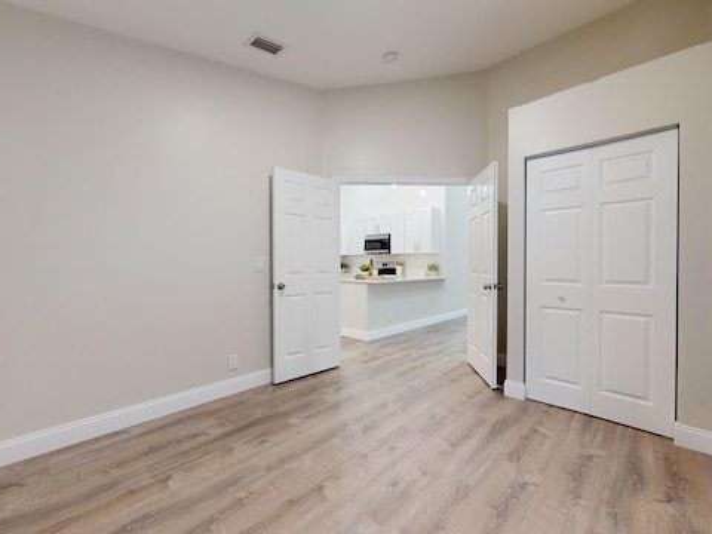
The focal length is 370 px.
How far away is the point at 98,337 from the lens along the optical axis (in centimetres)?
273

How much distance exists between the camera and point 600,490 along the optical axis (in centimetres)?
180

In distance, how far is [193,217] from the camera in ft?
10.4

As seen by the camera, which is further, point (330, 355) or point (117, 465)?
point (330, 355)

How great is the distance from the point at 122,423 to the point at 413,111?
12.4 feet

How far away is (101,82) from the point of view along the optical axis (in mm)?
2751

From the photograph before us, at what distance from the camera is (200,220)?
3206 mm

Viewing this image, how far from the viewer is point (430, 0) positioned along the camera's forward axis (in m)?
2.61

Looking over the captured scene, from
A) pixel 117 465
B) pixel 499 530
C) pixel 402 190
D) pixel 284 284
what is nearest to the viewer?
pixel 499 530

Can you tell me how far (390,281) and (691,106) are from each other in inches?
163

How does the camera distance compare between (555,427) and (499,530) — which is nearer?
(499,530)

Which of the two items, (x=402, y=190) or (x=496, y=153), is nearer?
(x=496, y=153)

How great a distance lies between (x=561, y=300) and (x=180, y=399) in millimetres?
3107

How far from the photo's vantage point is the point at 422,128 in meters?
3.92

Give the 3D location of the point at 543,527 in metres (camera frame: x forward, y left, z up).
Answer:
(1.58, -0.83, -1.15)

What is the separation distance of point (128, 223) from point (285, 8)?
75.8 inches

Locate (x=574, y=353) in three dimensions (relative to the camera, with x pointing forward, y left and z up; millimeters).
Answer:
(2688, -1659, -655)

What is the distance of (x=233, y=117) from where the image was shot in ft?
11.1

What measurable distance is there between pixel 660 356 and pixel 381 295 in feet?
12.6

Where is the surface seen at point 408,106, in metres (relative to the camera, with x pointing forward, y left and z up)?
(3.93, -0.58, 1.72)

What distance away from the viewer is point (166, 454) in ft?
7.81

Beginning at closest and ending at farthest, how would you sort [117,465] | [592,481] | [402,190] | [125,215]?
[592,481] → [117,465] → [125,215] → [402,190]

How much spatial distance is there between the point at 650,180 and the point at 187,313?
354 cm
